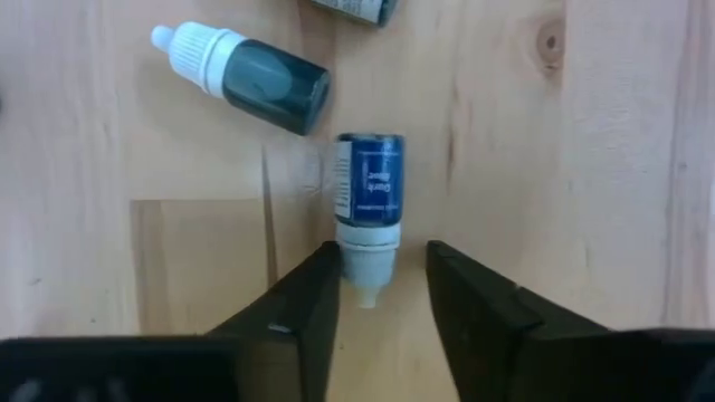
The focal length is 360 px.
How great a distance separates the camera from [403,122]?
106 mm

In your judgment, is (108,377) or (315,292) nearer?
(108,377)

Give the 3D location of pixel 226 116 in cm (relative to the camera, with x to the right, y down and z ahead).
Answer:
(-3.9, -2.5, 10.8)

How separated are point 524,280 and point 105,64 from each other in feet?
0.467

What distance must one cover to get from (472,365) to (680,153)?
0.284 feet

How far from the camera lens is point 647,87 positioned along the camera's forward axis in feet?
0.332

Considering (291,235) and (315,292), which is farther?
(291,235)

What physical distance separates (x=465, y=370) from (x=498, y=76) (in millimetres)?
79

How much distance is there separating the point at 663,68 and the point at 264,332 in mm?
123

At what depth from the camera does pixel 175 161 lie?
0.111 m

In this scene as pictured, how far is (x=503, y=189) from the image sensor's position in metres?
0.107

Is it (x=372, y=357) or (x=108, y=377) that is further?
(x=372, y=357)

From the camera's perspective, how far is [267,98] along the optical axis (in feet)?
0.298

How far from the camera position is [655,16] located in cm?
9.9

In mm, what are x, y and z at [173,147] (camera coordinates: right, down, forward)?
(-55, -16, 110)

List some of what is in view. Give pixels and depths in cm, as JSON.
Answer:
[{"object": "dark teal bottle", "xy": [263, 82], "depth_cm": 9.0}, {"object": "small dark-blue food coloring bottle", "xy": [369, 178], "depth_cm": 8.9}]

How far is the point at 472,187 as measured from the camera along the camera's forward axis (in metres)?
0.107

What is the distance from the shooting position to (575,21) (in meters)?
0.100
